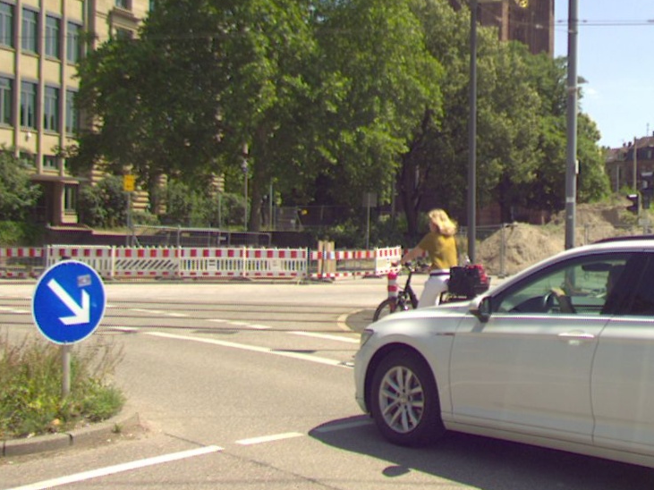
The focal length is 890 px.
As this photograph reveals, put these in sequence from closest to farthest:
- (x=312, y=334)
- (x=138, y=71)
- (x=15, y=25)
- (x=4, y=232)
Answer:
(x=312, y=334) → (x=4, y=232) → (x=138, y=71) → (x=15, y=25)

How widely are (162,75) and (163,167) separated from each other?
440 centimetres

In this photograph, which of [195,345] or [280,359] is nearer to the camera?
[280,359]

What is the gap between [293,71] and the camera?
139 feet

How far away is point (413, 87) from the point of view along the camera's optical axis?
4472 cm

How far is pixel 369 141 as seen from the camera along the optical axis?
4241cm

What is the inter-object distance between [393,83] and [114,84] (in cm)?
1297

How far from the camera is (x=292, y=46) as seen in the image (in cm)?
4107

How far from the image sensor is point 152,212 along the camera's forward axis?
68657 millimetres

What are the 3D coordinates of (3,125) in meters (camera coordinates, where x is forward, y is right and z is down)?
(56.18, -18.86, -6.96)

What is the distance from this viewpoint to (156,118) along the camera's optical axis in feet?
138

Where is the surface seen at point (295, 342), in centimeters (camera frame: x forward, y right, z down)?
(1293, -41, 134)

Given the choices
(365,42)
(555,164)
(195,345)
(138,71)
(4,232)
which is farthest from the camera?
(555,164)

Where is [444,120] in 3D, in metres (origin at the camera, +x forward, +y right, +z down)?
(50.48, 6.76, -6.94)

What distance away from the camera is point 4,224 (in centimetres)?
3973

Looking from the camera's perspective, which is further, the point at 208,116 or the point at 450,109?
the point at 450,109

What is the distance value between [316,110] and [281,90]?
3.02 m

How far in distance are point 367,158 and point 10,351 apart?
132ft

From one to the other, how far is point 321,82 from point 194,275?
50.2ft

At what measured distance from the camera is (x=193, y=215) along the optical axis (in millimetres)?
65480

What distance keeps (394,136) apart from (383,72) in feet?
11.9

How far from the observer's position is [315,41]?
143 ft

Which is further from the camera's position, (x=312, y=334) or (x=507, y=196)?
(x=507, y=196)
